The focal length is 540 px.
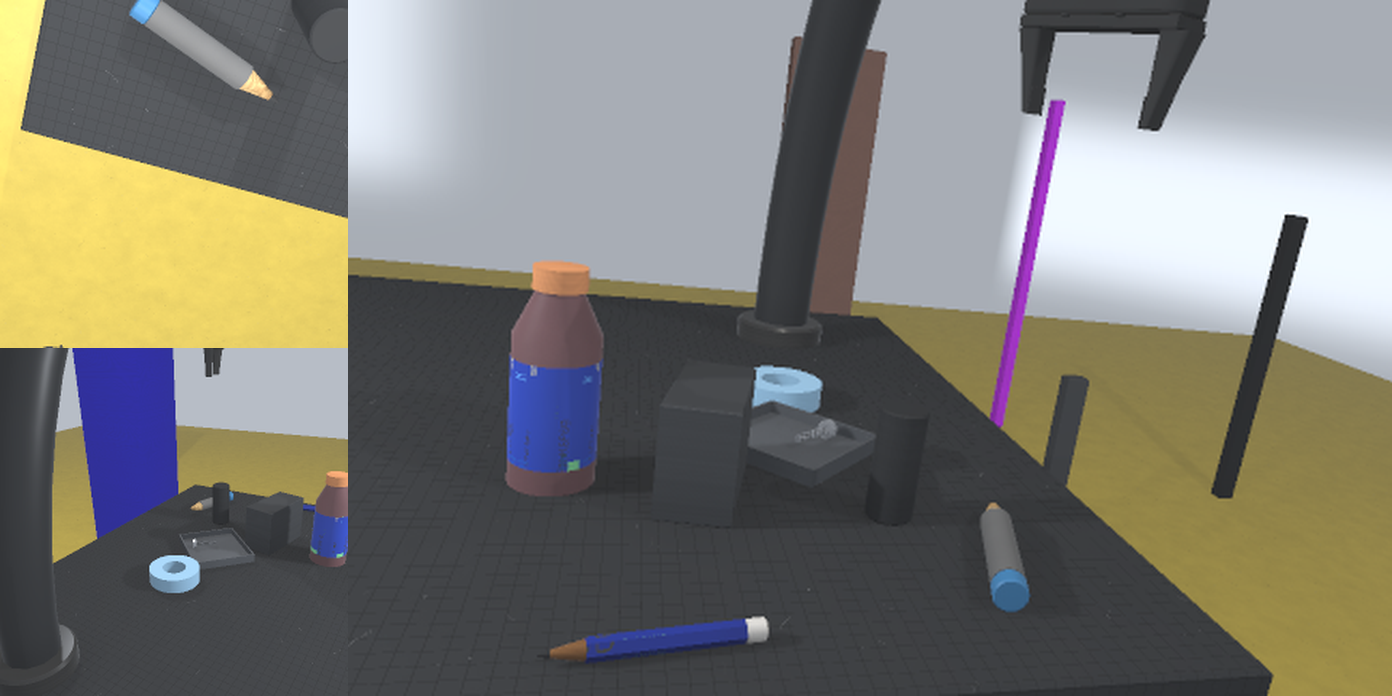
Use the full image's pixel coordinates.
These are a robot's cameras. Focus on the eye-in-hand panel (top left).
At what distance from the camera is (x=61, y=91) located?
0.373 metres

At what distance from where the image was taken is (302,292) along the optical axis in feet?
5.117

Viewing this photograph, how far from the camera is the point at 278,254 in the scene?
1486 mm

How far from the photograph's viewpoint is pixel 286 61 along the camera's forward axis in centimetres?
35.1

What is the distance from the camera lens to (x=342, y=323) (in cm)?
161.9

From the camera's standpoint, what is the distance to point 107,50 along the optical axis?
1.162 feet

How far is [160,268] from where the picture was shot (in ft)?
5.026

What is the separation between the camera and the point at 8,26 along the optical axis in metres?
1.173
